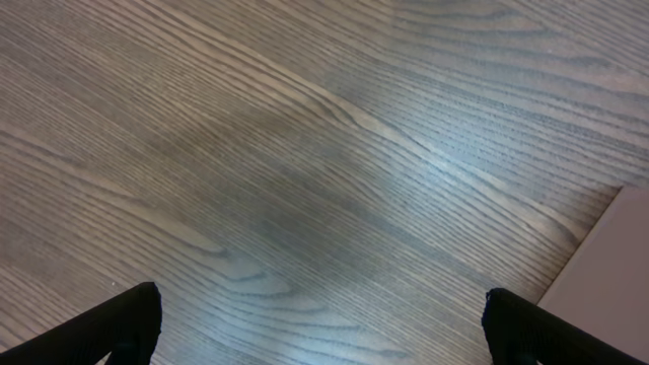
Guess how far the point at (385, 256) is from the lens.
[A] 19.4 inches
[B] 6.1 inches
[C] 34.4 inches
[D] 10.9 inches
[D]
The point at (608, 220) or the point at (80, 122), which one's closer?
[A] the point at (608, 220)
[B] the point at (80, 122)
[A]
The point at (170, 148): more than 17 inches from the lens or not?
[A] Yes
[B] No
[B]
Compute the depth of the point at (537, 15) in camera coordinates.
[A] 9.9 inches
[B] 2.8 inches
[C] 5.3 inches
[A]
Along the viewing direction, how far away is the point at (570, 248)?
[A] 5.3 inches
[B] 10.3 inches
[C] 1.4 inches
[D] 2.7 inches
[B]
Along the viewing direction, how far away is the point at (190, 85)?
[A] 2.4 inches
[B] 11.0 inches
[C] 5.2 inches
[B]
